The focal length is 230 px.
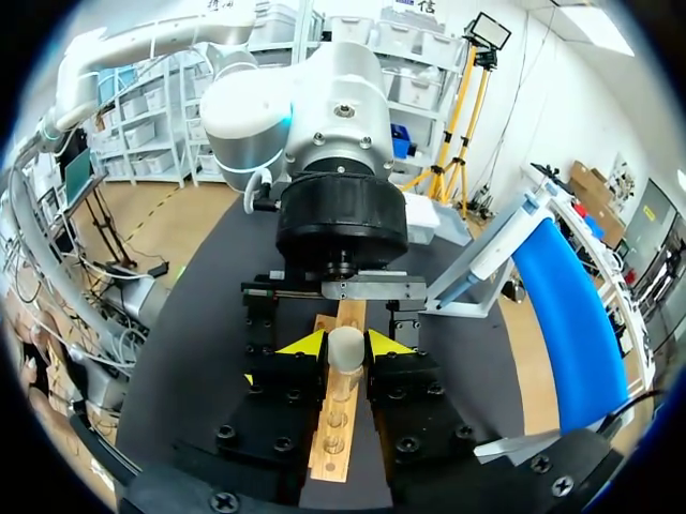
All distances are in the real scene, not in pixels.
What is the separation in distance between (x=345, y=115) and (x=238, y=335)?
0.34 metres

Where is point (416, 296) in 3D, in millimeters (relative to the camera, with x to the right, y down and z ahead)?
(48, 32, 152)

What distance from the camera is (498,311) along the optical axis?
40.5cm

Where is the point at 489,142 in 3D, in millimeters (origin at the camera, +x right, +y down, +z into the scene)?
(1493, -1132, 1847)

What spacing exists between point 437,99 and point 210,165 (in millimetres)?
2306

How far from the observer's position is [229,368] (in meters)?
0.28

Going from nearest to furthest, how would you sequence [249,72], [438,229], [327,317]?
[249,72], [327,317], [438,229]

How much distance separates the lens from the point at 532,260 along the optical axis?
0.619 feet

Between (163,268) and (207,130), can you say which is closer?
(207,130)

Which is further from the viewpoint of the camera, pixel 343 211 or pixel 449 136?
pixel 449 136

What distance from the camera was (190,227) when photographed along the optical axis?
5.121 feet

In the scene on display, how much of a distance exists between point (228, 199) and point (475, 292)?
2.09 metres

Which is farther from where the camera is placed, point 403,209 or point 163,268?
point 163,268

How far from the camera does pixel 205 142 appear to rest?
165.4 centimetres

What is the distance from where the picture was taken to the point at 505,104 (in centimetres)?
151.1

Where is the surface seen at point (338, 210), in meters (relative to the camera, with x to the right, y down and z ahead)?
(-0.004, -0.016, 0.090)

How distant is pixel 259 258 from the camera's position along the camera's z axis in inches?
17.42

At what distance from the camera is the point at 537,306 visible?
0.16 meters

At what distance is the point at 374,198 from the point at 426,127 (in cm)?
227.7

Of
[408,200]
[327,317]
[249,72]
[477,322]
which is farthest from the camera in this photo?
[408,200]

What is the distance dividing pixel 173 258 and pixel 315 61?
1.71 metres

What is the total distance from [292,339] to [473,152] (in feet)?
8.06

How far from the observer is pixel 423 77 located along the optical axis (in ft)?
3.61
